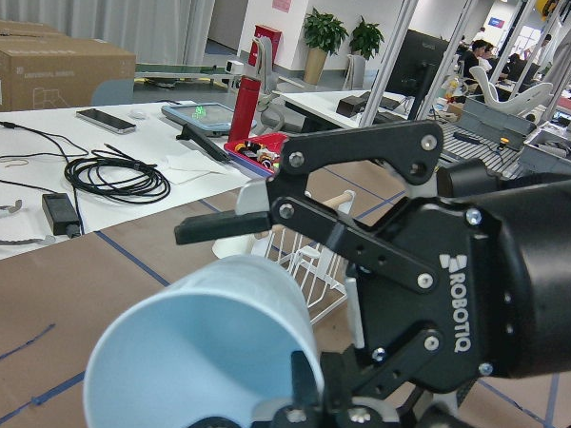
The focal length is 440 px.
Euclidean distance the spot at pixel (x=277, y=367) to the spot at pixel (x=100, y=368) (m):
0.076
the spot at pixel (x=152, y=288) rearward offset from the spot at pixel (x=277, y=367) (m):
0.461
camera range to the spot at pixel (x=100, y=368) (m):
0.148
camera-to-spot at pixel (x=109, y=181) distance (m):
1.030
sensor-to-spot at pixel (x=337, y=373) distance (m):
0.139
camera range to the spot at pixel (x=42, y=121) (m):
1.216
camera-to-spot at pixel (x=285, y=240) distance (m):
0.848
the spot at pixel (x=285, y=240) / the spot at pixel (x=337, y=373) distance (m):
0.710
